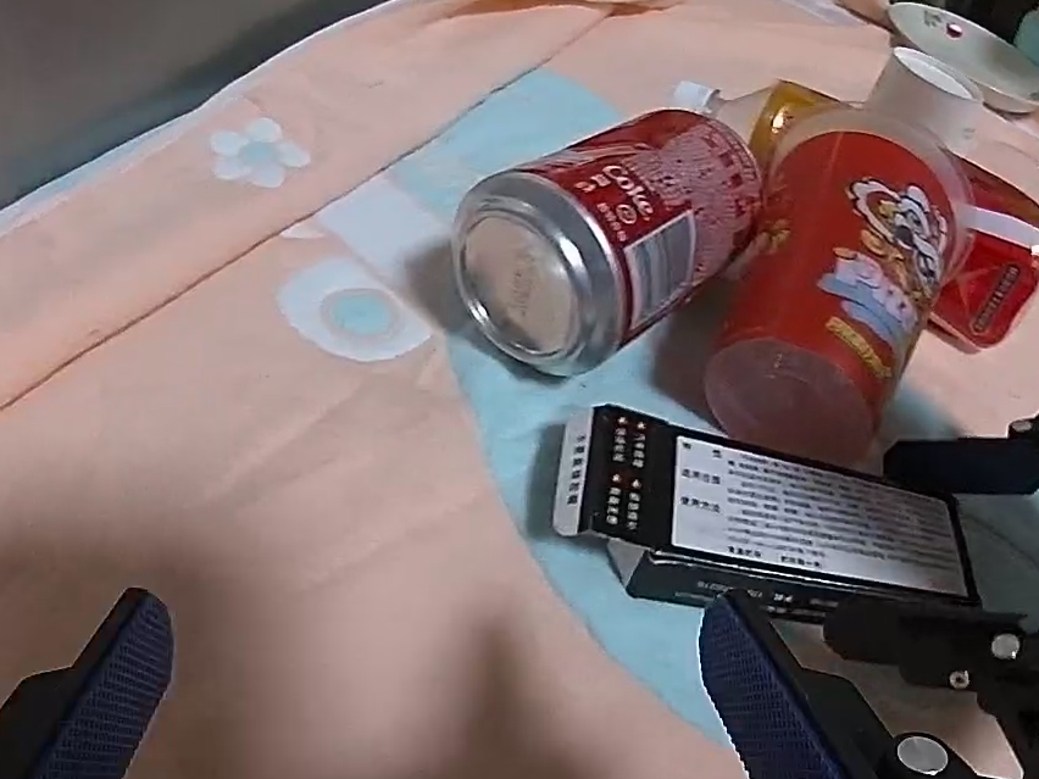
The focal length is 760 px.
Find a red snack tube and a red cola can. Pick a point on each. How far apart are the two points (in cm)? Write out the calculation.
Red snack tube: pixel (834, 279), depth ≈ 19.3 cm
Red cola can: pixel (600, 241), depth ≈ 19.3 cm
Offset across the image ≈ 7.1 cm
Depth offset = 19.3 − 19.3 = 0.0 cm
Straight-line distance = √(offset across the image² + depth offset²) = √(7.1² + 0.0²) = 7.1 cm
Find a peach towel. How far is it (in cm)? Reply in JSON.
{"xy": [90, 462], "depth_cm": 20.6}
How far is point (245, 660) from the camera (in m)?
0.173
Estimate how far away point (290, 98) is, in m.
0.308
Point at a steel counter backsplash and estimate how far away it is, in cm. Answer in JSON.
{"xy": [65, 11], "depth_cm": 23.8}
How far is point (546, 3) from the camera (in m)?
0.412
